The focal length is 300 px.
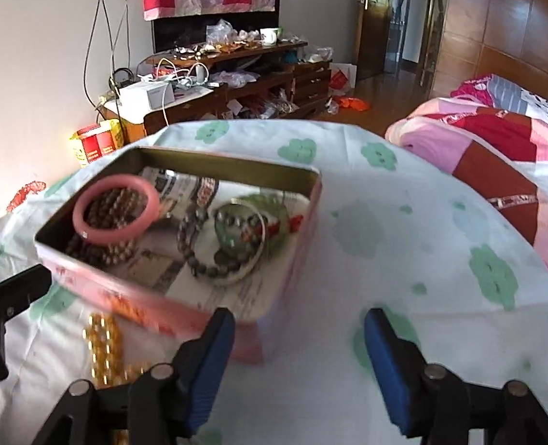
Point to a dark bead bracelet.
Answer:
(199, 248)

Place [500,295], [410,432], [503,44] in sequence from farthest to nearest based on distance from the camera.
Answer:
[503,44]
[500,295]
[410,432]

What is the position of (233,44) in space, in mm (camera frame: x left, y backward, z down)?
(213, -1251, -875)

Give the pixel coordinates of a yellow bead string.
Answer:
[105, 349]

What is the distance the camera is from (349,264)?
0.716 feet

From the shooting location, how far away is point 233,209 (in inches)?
9.05

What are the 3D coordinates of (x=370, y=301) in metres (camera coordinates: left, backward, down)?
(-0.066, -0.192, 0.054)

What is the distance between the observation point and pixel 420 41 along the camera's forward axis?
3607 millimetres

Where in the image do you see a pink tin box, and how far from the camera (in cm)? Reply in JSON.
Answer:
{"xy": [151, 296], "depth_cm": 14.3}

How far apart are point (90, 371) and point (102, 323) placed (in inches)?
1.38

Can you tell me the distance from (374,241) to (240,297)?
11.8cm

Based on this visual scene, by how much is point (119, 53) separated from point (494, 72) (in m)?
2.970

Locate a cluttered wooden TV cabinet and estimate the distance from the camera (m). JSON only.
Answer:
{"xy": [228, 84], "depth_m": 1.306}

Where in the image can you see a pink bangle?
(116, 217)

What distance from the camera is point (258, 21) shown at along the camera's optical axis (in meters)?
1.544

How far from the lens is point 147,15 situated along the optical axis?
103.0cm

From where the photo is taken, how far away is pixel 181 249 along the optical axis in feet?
0.687

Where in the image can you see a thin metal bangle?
(253,243)

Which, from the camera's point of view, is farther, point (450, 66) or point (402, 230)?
point (450, 66)

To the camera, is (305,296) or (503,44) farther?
(503,44)

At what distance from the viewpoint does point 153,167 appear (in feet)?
0.966

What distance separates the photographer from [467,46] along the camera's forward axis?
1.983 meters

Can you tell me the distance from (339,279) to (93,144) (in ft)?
4.283
